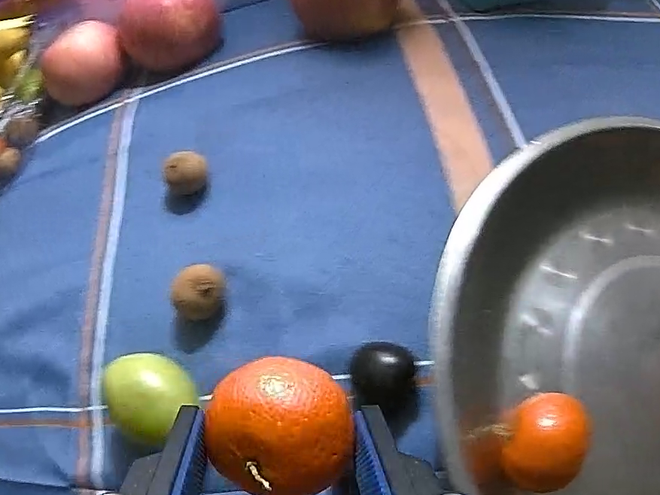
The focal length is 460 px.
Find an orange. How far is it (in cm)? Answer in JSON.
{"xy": [278, 416], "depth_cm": 10.2}
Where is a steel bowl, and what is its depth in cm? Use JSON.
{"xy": [617, 250], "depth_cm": 17.5}
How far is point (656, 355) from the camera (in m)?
0.153
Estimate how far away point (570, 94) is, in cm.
21.1
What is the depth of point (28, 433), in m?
0.228
